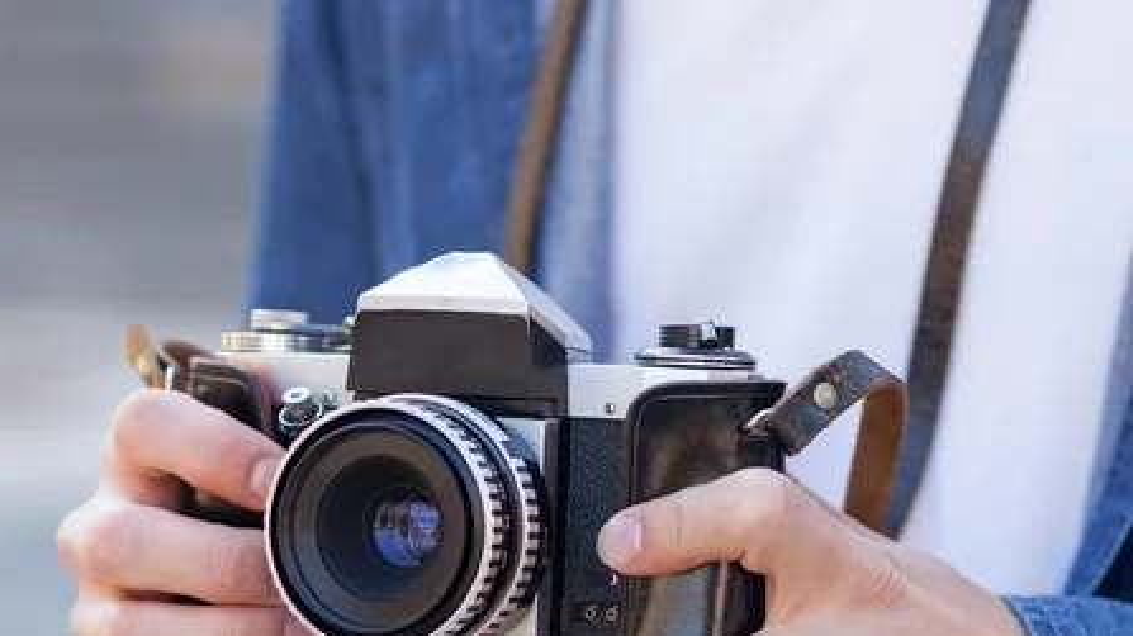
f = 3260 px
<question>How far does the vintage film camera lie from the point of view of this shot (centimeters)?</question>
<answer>77.6 cm.</answer>
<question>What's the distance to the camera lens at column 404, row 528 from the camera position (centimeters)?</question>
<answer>80.5 cm.</answer>
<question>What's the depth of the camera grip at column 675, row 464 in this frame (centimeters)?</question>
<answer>77.7 cm.</answer>
